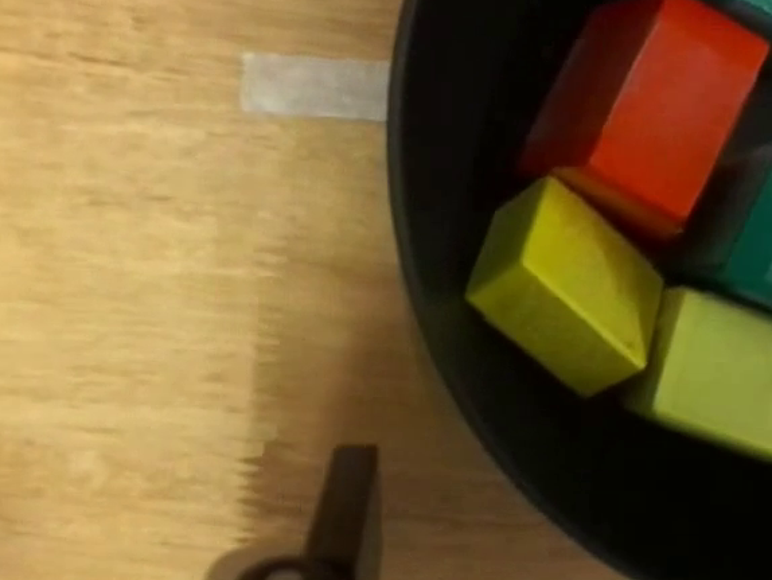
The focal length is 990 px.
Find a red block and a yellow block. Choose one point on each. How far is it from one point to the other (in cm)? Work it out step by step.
Red block: at (662, 69), depth ≈ 18.8 cm
Yellow block: at (565, 284), depth ≈ 19.3 cm
Offset across the image ≈ 4.4 cm
Depth offset = 19.3 − 18.8 = 0.5 cm
Total distance = √(offset across the image² + depth offset²) = √(4.4² + 0.5²) = 4.4 cm
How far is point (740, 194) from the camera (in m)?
0.196
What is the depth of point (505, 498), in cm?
23.6
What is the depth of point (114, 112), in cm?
21.7
